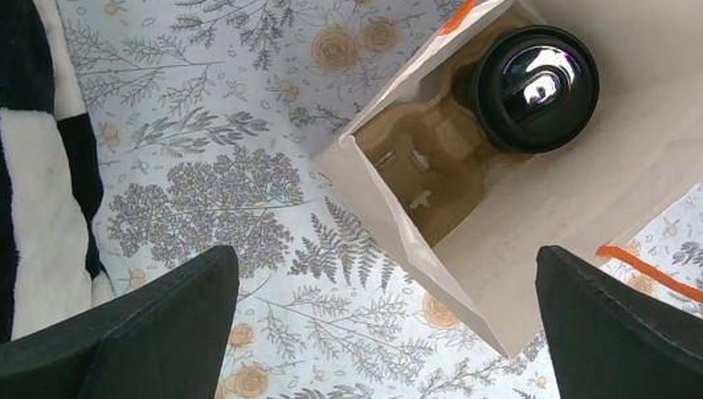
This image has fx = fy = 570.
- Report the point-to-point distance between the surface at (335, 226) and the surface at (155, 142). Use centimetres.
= 16.0
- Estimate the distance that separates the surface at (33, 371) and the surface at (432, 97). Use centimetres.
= 41.0
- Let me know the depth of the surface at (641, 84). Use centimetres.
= 35.2
